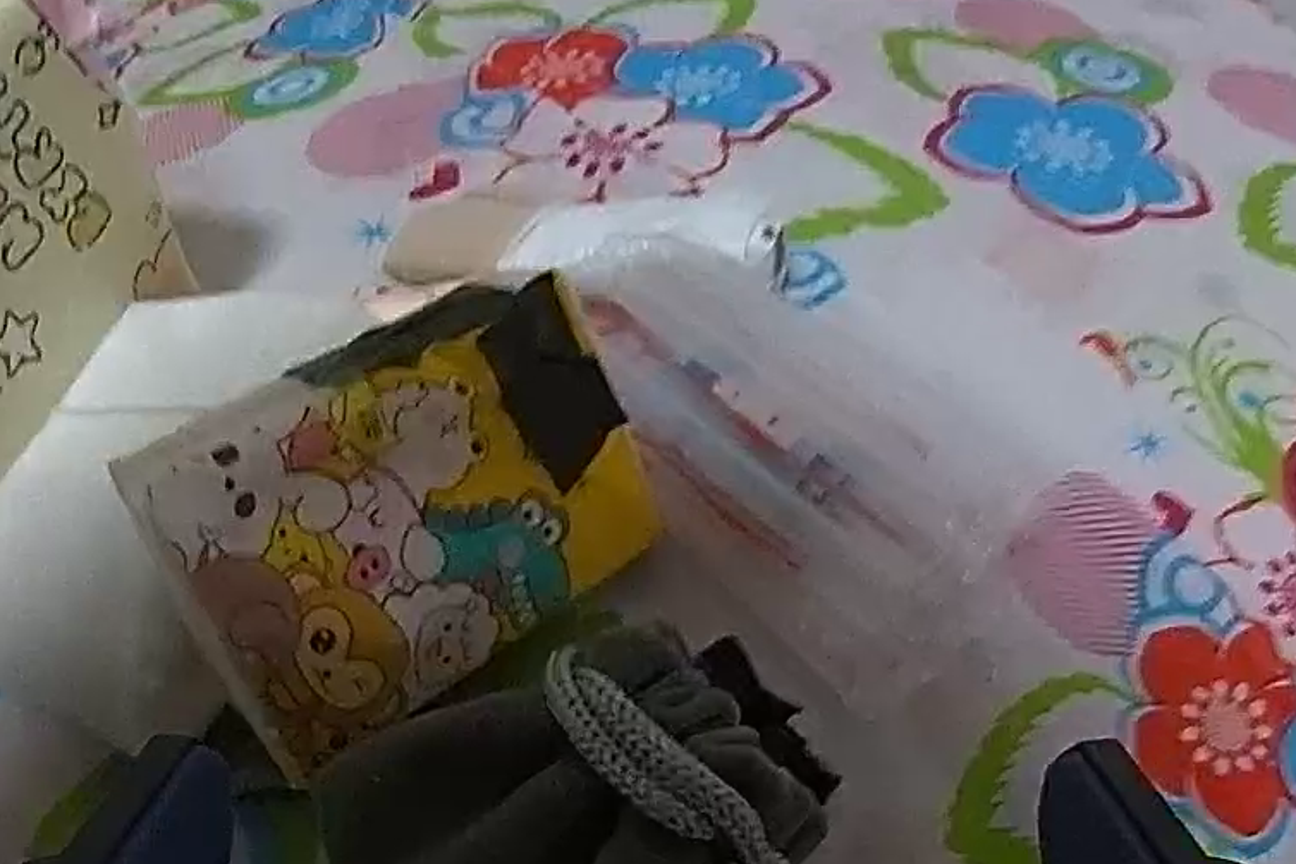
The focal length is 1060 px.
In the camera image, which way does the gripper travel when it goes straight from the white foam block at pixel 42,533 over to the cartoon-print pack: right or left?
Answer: right
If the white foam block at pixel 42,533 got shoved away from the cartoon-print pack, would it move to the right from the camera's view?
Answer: no
